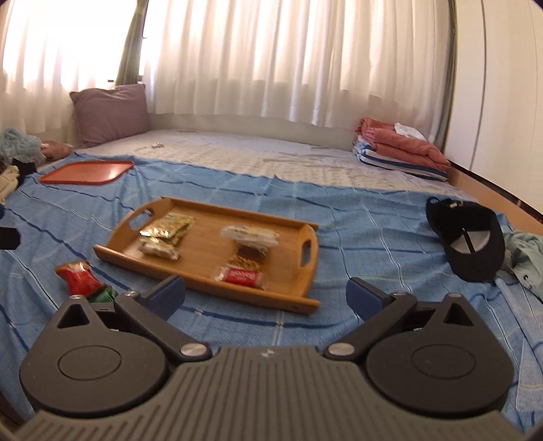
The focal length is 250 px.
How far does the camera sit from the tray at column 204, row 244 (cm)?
45.0 cm
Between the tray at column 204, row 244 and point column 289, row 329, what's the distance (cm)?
22.7 cm
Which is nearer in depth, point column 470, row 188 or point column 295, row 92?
point column 470, row 188
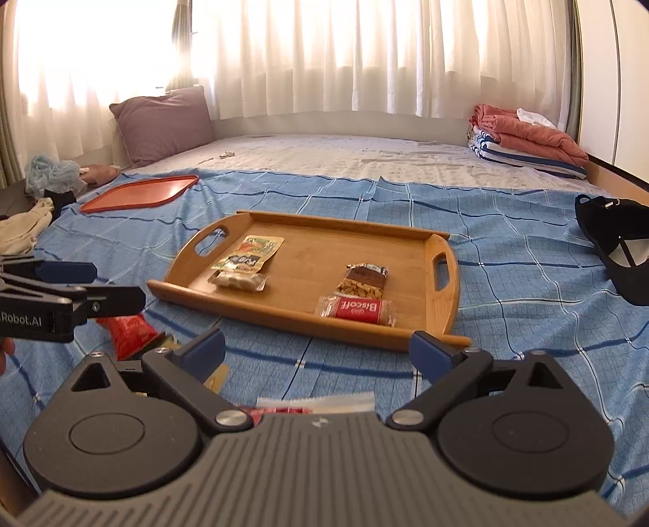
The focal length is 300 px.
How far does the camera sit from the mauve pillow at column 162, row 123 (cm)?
130.3 cm
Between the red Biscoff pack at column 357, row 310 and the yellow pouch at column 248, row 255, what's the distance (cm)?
18.0 cm
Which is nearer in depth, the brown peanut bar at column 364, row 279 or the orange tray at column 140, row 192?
the brown peanut bar
